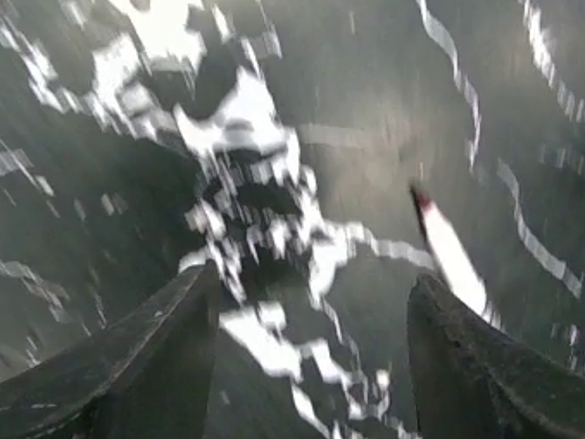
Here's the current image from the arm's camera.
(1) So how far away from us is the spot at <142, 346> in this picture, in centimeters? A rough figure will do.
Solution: 10
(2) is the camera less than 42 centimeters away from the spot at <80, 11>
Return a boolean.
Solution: true
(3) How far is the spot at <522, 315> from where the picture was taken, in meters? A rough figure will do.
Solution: 0.22
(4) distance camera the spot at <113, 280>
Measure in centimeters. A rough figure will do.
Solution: 20
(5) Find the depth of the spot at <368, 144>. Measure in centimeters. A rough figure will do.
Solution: 20
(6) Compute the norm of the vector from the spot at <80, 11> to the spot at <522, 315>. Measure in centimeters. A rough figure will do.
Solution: 16
